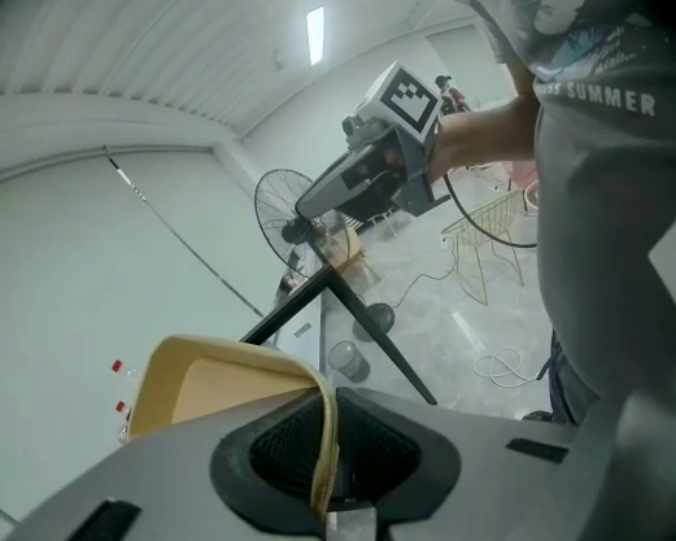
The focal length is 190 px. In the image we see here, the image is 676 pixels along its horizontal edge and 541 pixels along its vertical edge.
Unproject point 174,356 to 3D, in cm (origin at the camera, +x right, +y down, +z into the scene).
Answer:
(-14.7, 7.3, 13.3)

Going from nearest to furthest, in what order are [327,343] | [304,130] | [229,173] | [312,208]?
[312,208] < [327,343] < [229,173] < [304,130]

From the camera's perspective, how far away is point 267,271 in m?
2.089

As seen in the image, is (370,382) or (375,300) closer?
(370,382)

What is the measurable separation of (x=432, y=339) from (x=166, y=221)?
211.0cm

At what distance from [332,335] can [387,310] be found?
1200 millimetres

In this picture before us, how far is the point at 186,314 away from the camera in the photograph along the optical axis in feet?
3.129

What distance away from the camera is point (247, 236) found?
2.107 metres

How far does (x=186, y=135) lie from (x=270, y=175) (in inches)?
71.94

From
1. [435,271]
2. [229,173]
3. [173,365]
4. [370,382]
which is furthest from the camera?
[229,173]

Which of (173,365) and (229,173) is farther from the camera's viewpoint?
(229,173)

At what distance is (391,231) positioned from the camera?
2.846 meters

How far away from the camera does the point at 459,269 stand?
1.548 metres

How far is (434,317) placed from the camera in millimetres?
1350

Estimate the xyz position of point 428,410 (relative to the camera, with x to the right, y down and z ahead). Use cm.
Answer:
(4.0, 5.9, 6.7)

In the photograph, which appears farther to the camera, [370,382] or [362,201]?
[370,382]

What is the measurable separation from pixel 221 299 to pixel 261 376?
141.3 centimetres

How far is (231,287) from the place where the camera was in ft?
4.785

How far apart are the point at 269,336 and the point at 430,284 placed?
151.8 cm

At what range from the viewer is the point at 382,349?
627 mm

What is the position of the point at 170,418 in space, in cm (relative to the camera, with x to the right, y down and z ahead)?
(-16.1, 13.8, 11.9)

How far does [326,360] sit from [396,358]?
24.8 cm

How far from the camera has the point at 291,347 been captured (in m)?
0.524
